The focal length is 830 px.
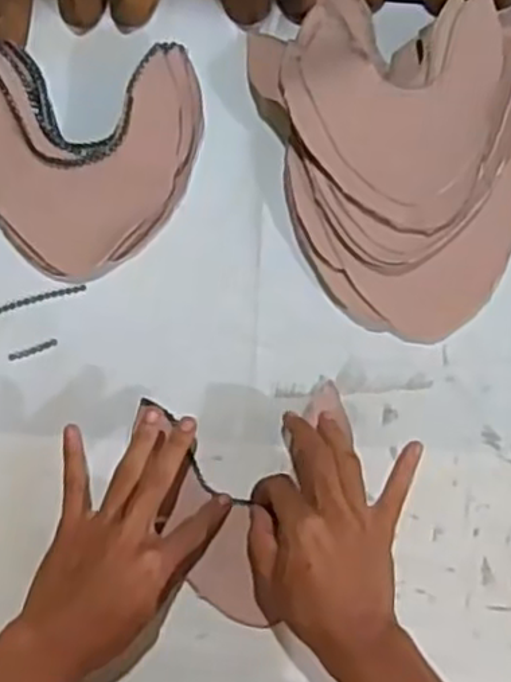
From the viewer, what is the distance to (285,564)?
53.8 cm

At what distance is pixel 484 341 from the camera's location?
65.2 centimetres

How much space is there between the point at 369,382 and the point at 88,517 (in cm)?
23.5

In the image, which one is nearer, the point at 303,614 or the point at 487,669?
the point at 303,614

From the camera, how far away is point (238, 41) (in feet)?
2.21

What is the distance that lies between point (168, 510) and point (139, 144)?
276mm

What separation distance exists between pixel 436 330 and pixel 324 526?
0.19m

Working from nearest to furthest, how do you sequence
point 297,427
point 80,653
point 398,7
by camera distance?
1. point 80,653
2. point 297,427
3. point 398,7

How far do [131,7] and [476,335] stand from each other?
0.37 m

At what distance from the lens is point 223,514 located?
0.60m

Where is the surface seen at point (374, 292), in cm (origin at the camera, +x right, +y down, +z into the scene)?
(8.9, -3.6, 63.1)

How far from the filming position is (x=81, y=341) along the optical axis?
2.047 feet

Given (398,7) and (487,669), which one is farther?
(398,7)

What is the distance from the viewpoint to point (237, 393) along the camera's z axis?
635 millimetres

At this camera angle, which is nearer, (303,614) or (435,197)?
(303,614)

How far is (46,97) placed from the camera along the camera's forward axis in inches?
25.68

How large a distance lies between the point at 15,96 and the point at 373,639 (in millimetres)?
452

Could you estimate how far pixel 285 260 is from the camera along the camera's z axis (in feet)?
2.13

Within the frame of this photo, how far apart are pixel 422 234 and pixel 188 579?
30.6 centimetres

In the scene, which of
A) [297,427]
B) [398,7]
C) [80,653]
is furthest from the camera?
[398,7]

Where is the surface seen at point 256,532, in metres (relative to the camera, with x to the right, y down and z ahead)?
(0.000, 0.134, 0.585)

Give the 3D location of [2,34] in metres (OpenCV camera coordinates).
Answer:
(-0.195, -0.236, 0.625)

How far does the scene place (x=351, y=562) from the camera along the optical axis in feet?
1.75
